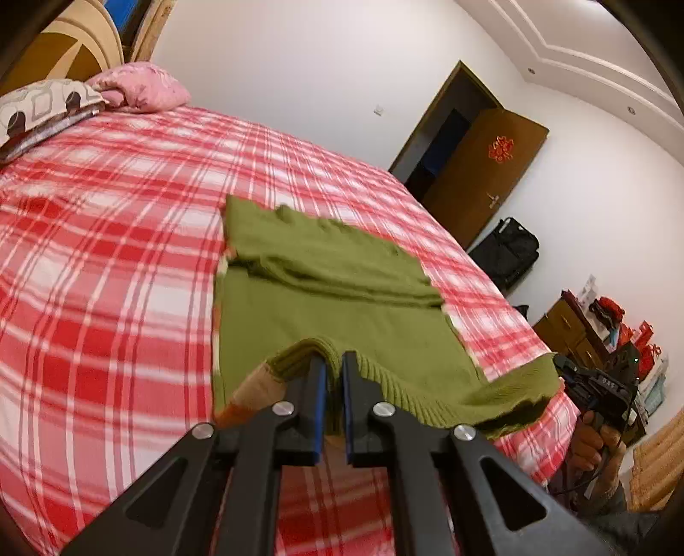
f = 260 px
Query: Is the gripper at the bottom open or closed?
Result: Slightly open
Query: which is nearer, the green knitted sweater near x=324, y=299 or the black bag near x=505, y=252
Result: the green knitted sweater
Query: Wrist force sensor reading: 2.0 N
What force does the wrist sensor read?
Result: 2.0 N
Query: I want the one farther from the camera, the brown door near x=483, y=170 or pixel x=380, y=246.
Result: the brown door near x=483, y=170
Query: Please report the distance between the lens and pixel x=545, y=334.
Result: 1.23 m
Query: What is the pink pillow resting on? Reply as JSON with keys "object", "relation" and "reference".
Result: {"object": "pink pillow", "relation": "on", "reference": "bed"}
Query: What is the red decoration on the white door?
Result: The door is brown, not white; its decoration looks like a red flower or paper-cut.
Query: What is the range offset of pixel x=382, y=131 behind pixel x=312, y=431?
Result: 2.03 m
